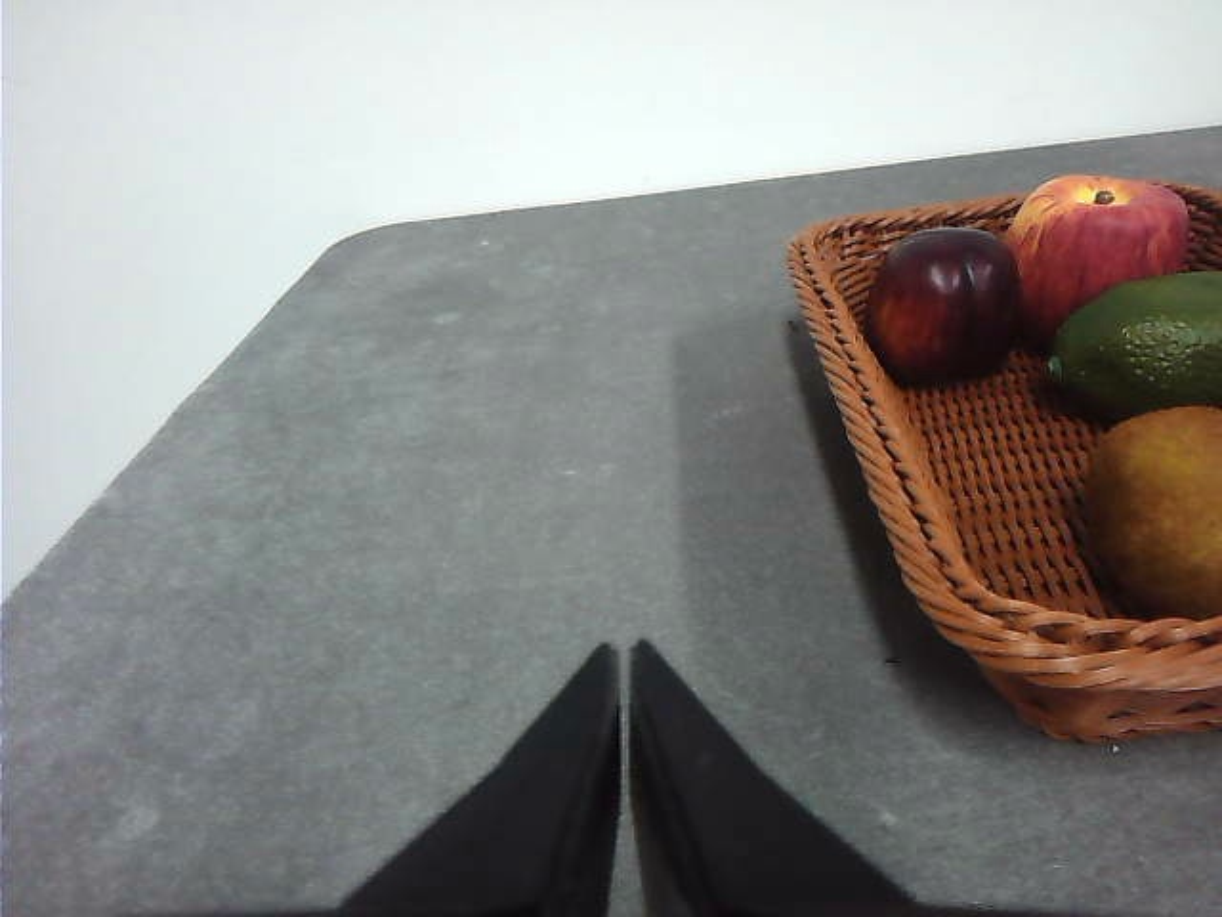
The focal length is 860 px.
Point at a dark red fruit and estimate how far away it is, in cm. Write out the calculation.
Location: (942, 302)
Endpoints: (944, 228), (944, 384)
Apparent size = 384 - 228 = 156 px
Physical size ≈ 6.5 cm
Depth = focal length × physical size / apparent size = 860 × 6.5 / 156 = 35.8 cm
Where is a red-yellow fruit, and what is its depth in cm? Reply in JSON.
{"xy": [1100, 230], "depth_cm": 34.3}
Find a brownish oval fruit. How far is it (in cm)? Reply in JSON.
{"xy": [1158, 509], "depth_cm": 23.7}
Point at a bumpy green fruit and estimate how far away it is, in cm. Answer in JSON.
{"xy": [1144, 342], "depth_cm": 30.9}
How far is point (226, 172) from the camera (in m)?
0.70
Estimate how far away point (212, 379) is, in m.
0.51
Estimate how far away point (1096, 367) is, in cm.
32.0
